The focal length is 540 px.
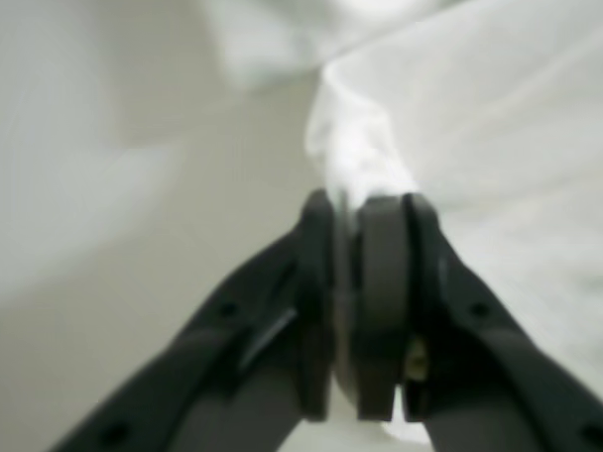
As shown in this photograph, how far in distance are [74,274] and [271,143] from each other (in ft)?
0.246

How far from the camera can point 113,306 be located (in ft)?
0.554

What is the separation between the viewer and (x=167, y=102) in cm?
14.4

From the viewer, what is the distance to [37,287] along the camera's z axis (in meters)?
0.174

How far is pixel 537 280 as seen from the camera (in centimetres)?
12.9

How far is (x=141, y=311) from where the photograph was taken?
6.55 inches

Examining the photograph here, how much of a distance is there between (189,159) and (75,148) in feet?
0.108

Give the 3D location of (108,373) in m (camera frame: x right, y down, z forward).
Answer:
(-0.061, 0.047, 0.177)

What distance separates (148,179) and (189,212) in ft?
0.046

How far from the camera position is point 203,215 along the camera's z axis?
152 mm

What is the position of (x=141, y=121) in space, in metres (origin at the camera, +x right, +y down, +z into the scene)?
(-0.041, -0.027, 0.148)

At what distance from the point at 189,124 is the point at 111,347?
0.251 feet

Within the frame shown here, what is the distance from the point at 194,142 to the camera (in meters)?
0.146

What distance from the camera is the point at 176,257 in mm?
158

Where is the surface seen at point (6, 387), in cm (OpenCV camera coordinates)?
(-9.9, 5.5, 19.1)

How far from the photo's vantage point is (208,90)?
14.0 centimetres
